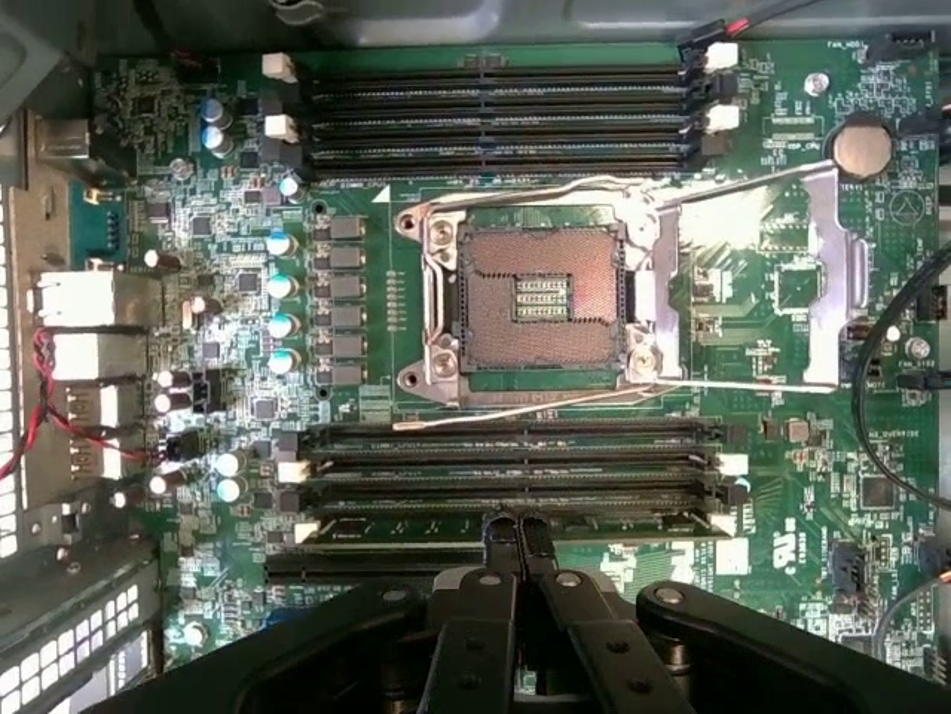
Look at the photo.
(1) Checking: how far is the CPU socket from my camera right now?
Solution: 21 cm.
(2) Check whether the width of the CPU socket is under 8 cm. Reply YES or NO.
Solution: YES.
(3) What's the depth of the ram in this frame?
Solution: 21 cm.
(4) Distance from the CPU socket at column 538, row 299 to the ram at column 422, row 528?
Solution: 9 cm.
